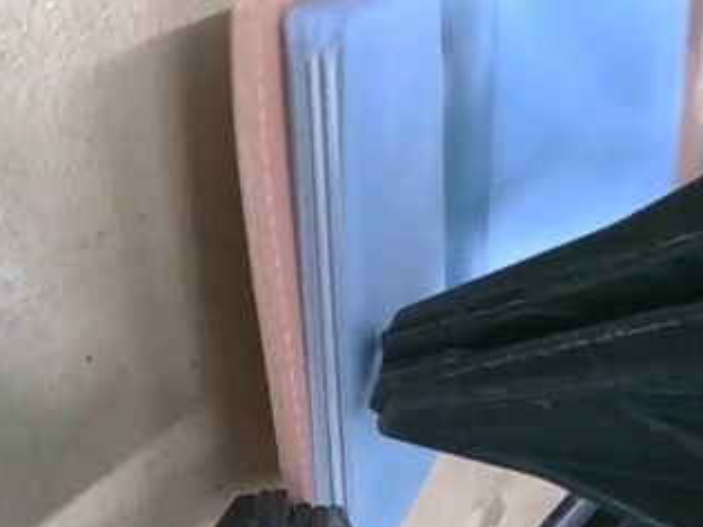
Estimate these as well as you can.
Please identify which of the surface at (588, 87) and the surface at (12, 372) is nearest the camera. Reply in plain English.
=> The surface at (12, 372).
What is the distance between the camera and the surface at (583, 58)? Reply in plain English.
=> Around 22.0 cm.
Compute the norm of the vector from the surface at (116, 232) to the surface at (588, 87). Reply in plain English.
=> Estimated: 12.1 cm.
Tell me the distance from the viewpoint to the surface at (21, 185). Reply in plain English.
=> I'd estimate 13.5 cm.
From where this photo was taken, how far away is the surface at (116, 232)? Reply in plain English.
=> Roughly 14.9 cm.
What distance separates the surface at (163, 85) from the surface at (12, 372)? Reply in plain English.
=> I get 5.0 cm.
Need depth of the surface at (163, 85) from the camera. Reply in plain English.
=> It's roughly 15.1 cm from the lens.
